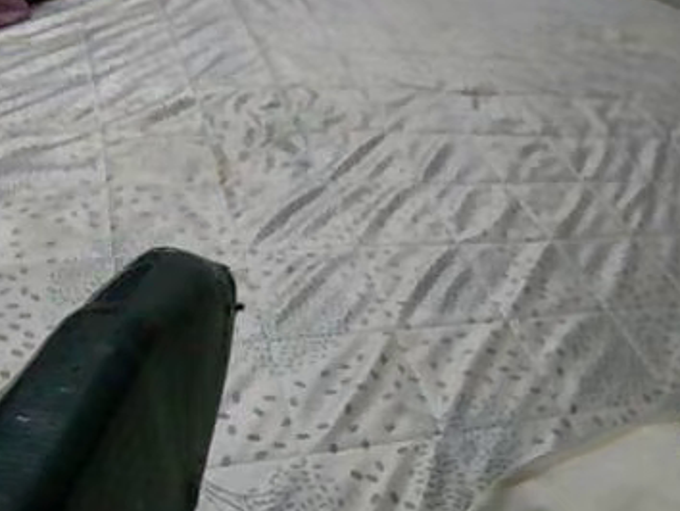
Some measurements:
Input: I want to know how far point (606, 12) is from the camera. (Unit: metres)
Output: About 1.249 meters.
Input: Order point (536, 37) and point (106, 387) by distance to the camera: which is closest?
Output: Point (106, 387).
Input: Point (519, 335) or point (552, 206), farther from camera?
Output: Point (552, 206).
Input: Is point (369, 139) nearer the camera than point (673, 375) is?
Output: No.
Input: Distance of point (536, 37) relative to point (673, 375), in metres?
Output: About 0.658 meters.
